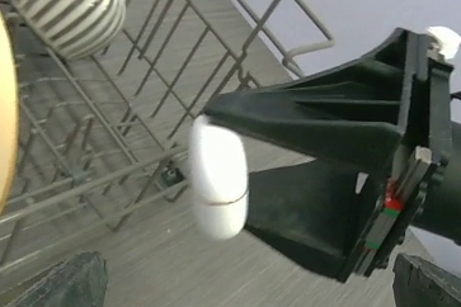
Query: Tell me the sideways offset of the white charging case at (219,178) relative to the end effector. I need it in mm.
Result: It comes to 12 mm left.
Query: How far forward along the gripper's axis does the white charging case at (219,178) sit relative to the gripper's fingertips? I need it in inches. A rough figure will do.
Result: 2 in.
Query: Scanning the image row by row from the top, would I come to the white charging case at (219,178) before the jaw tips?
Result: Yes.
